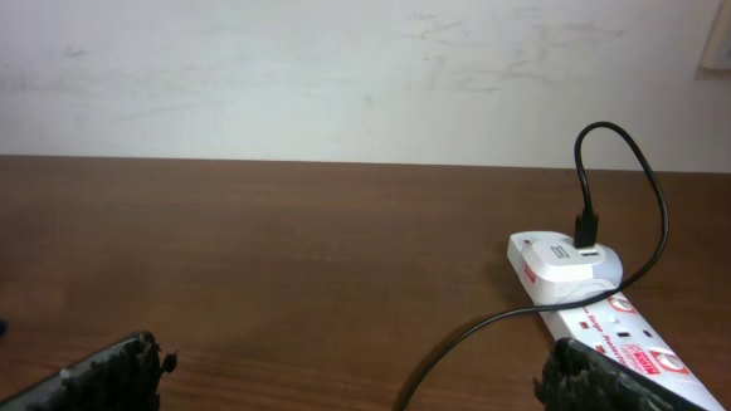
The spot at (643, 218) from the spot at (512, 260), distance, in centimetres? roughly 20.5 centimetres
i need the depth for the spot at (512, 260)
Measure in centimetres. roughly 38.6 centimetres
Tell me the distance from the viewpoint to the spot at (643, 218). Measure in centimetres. roughly 47.3 centimetres
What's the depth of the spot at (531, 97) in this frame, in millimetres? roughly 561 millimetres
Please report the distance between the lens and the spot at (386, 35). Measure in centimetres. roughly 54.9 centimetres
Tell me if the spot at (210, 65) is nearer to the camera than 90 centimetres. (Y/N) Y
